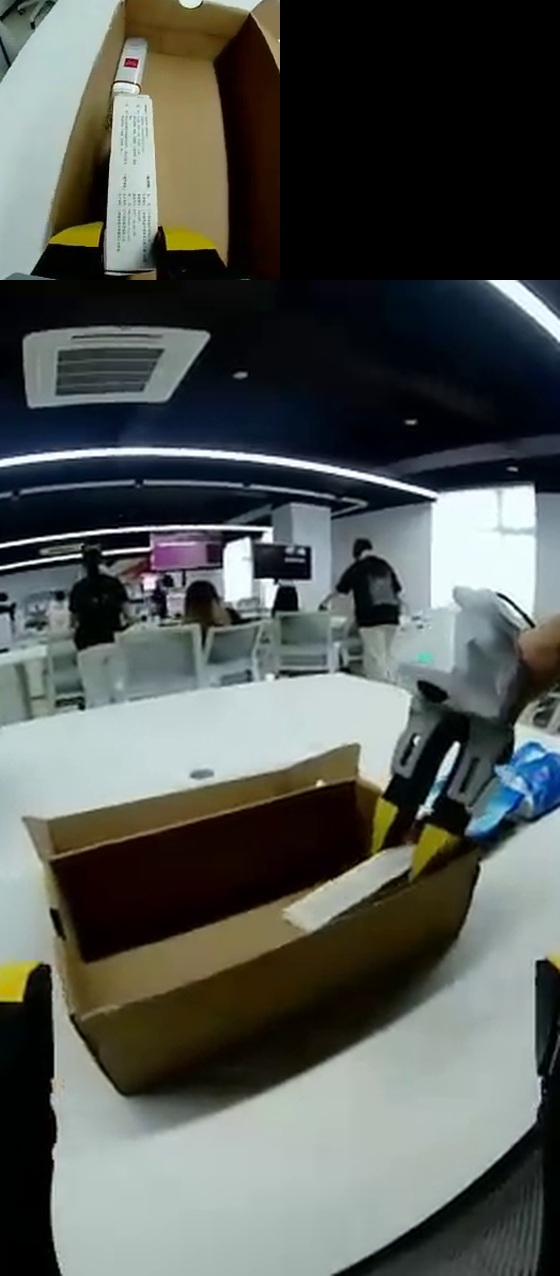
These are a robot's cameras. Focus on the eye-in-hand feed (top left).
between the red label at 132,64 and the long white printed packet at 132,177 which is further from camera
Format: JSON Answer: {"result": "red label"}
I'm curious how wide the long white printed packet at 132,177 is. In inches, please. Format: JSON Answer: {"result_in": 1.0}
